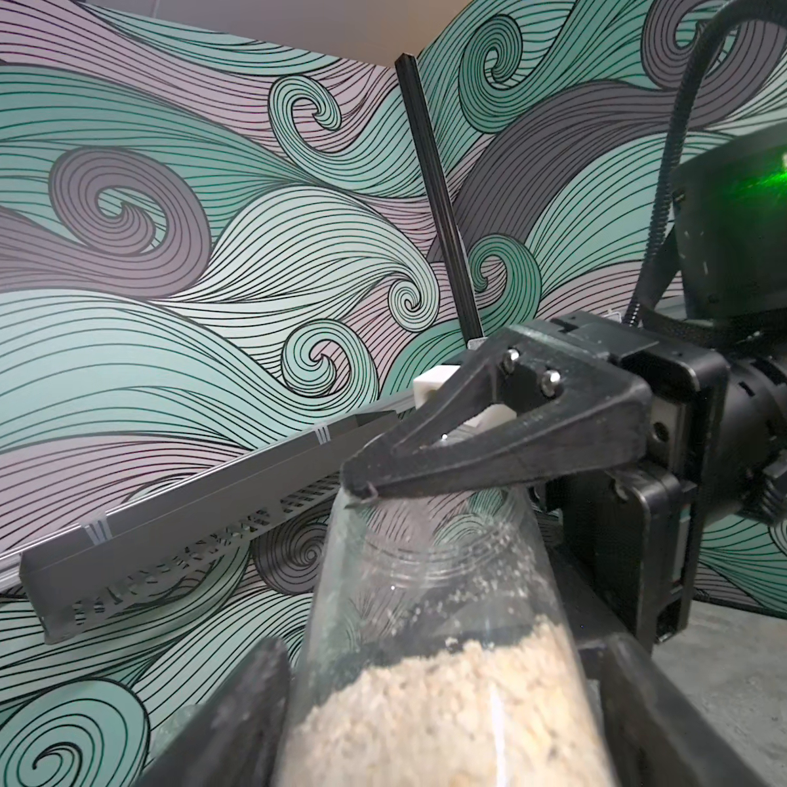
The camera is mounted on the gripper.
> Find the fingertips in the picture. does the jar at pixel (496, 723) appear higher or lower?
Lower
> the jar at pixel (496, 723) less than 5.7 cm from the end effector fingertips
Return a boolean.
True
